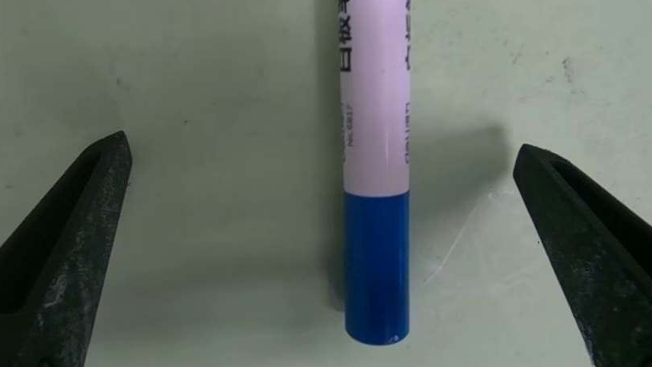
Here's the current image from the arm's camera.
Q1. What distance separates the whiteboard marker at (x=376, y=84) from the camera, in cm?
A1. 11 cm

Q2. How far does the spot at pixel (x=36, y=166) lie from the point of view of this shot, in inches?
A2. 5 in

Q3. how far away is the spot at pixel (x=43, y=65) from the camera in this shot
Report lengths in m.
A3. 0.11 m

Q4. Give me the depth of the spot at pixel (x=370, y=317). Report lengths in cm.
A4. 13 cm

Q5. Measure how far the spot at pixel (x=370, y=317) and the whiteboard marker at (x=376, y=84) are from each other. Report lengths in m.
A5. 0.05 m

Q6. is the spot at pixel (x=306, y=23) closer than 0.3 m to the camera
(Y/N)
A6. Y

